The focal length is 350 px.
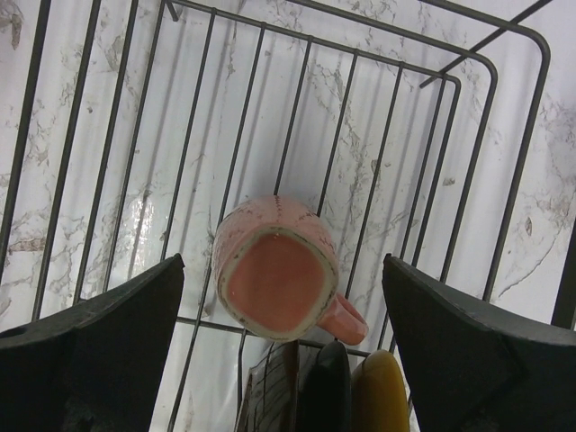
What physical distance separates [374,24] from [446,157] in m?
0.107

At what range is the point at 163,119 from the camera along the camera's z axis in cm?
23.3

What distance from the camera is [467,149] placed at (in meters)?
0.256

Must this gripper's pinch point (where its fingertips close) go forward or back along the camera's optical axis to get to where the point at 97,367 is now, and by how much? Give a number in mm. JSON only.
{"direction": "back", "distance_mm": 67}

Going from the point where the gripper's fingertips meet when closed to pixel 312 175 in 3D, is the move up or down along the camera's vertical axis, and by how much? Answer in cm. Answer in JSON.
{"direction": "up", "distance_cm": 4.9}

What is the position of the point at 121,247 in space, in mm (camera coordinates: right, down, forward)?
(-112, 20, 237)

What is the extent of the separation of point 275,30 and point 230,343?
0.217m

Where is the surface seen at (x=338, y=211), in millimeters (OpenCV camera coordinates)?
(37, -4, 250)

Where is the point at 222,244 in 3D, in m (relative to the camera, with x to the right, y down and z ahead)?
(-0.027, 0.012, 0.150)

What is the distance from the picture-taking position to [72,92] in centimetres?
22.6

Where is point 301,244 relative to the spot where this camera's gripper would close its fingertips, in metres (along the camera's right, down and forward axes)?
(0.008, -0.010, -0.013)

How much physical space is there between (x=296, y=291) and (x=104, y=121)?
0.588 ft

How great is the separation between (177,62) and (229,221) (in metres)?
0.131

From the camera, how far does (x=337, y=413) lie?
14.4 centimetres

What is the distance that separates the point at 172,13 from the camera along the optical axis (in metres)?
0.224

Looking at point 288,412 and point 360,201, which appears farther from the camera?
point 360,201

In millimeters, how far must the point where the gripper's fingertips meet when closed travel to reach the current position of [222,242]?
27

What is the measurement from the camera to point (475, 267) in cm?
26.4

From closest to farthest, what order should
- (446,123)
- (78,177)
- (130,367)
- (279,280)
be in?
1. (130,367)
2. (279,280)
3. (78,177)
4. (446,123)

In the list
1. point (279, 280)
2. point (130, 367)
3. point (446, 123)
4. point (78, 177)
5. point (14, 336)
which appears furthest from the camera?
point (446, 123)

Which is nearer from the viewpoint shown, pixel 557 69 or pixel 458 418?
pixel 458 418

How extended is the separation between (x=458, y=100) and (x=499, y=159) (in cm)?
5.4

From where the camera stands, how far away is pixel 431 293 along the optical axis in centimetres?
10.0

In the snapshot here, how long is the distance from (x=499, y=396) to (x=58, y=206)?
0.821 ft

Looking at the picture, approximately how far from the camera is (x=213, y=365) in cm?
24.9

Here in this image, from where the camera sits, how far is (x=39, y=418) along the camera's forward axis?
0.066 m

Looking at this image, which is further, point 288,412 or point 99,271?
point 99,271
